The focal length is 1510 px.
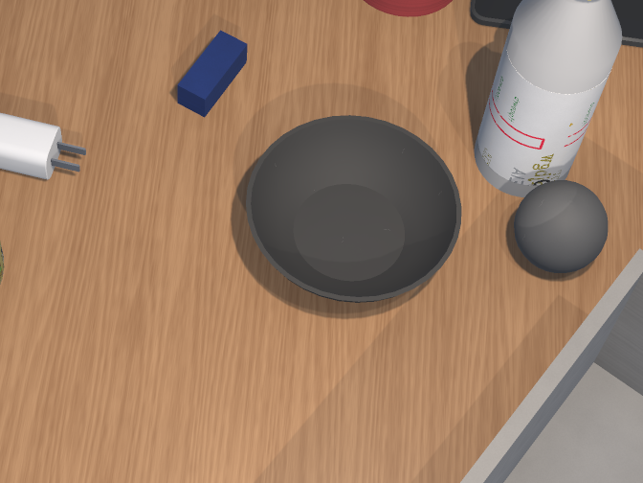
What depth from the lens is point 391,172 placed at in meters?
0.950

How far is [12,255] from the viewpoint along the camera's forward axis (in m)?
0.915

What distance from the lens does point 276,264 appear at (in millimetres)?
885

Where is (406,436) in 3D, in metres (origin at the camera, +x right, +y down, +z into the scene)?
(0.049, 0.113, 0.877)

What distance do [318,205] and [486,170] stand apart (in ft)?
0.364

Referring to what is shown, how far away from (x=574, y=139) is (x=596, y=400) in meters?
0.157

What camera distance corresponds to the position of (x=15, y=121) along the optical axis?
3.058 feet

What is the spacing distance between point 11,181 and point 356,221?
21.7 cm

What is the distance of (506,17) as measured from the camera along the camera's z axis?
1.025 m

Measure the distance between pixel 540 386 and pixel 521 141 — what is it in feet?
0.654

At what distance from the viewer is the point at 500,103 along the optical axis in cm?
90.6

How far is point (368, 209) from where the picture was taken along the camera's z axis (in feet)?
3.104

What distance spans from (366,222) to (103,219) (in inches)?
6.44

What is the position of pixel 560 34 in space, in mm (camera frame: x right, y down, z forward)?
(132, -114, 837)

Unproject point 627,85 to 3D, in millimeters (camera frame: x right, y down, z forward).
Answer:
(205, -104, 1014)

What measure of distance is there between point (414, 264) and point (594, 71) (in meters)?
0.161

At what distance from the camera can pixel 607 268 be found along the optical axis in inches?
37.12

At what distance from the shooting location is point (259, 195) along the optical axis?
3.015 feet
